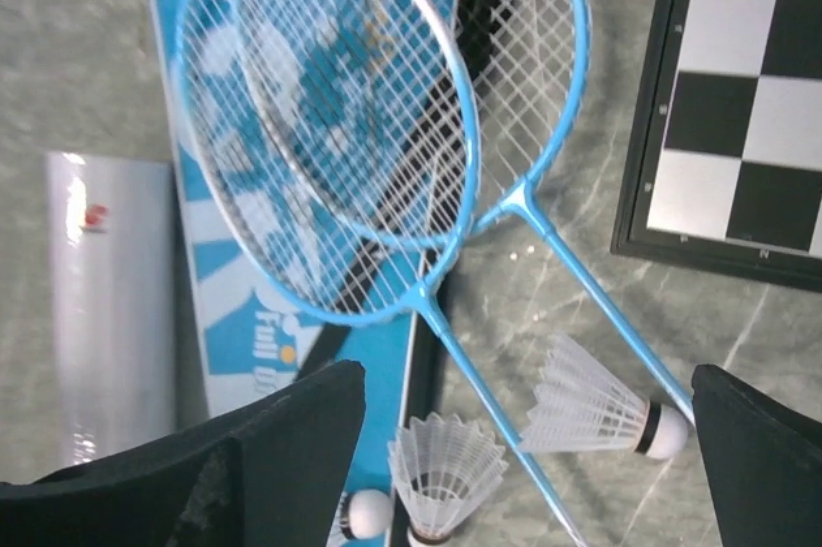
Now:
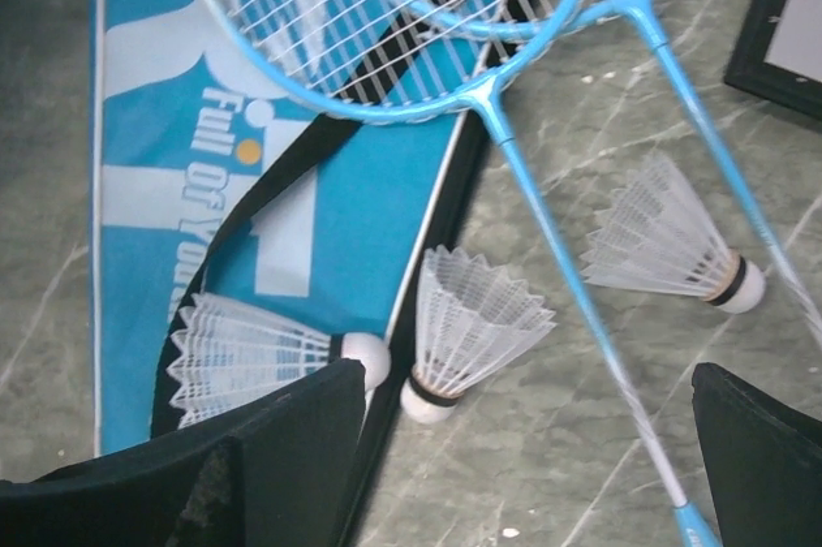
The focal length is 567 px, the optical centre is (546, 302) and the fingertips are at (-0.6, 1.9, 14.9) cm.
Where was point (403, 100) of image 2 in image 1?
[372, 308]
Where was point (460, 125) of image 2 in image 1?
[415, 320]
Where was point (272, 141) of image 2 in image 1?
[301, 344]
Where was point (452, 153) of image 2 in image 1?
[413, 342]
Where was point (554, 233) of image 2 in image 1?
[491, 403]
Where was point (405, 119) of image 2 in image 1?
[375, 322]
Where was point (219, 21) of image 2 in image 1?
[254, 264]
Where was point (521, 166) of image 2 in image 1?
[456, 351]
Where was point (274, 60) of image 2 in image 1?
[290, 287]
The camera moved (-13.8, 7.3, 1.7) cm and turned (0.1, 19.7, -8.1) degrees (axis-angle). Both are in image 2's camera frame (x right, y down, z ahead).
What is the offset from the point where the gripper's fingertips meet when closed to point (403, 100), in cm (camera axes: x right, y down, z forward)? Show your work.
Same point in image 1: (372, 308)
Lens distortion: small
With the camera's turn undone = (372, 308) rotated by (-0.1, -19.7, 8.1) degrees = (124, 265)
Disparity in x = 124 − 403 = -279 px
Pixels from centre = 124 − 546 = -422 px
Depth = (focal length × move right − pixels from centre × move ahead) / disparity = (567 × (-13.8) − (-422) × 1.7) / (-279) = (-7824.6 − (-717.4)) / (-279) = -7107.2 / (-279) = 25.5 cm
Right of the camera = (x − centre x) × depth / focal length = (403 − 546) × 25.5 / 567 = -6.4 cm
Down from the camera = (y − centre y) × depth / focal length = (100 − 302) × 25.5 / 567 = -9.1 cm
From the fingertips = (right, down, depth) − fingertips = (-6.4, -9.1, 25.5) − (-0.6, 1.9, 14.9) = (-5.8, -11.0, 10.6) cm
Between the fingers? no
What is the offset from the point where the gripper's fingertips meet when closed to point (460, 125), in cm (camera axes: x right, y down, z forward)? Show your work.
Same point in image 1: (415, 320)
Lens distortion: small
With the camera's turn undone = (415, 320) rotated by (-0.1, -19.7, 8.1) degrees = (181, 287)
Disparity in x = 181 − 460 = -279 px
Pixels from centre = 181 − 546 = -365 px
Depth = (focal length × move right − pixels from centre × move ahead) / disparity = (567 × (-13.8) − (-365) × 1.7) / (-279) = (-7824.6 − (-620.5)) / (-279) = -7204.1 / (-279) = 25.8 cm
Right of the camera = (x − centre x) × depth / focal length = (460 − 546) × 25.8 / 567 = -3.9 cm
Down from the camera = (y − centre y) × depth / focal length = (125 − 302) × 25.8 / 567 = -8.1 cm
From the fingertips = (right, down, depth) − fingertips = (-3.9, -8.1, 25.8) − (-0.6, 1.9, 14.9) = (-3.3, -10.0, 10.9) cm
Between the fingers? no
